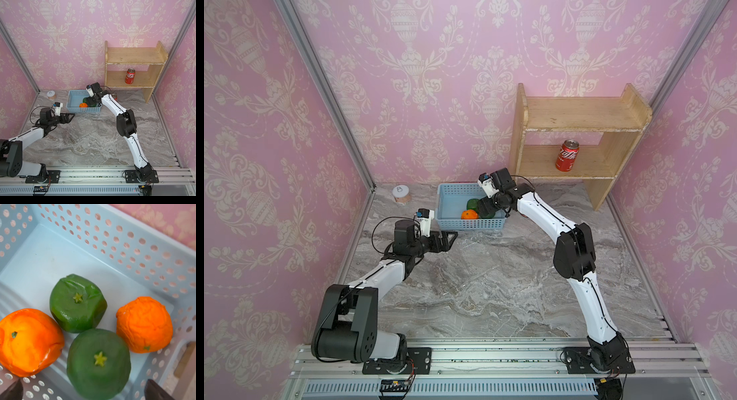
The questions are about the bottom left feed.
Operator: TCP to the light-blue basket seen at (127, 248), side/vertical/depth components? Round it. Reply in plain English.
Robot: 0.06 meters to the right, 0.08 meters up and 0.12 meters forward, gripper frame.
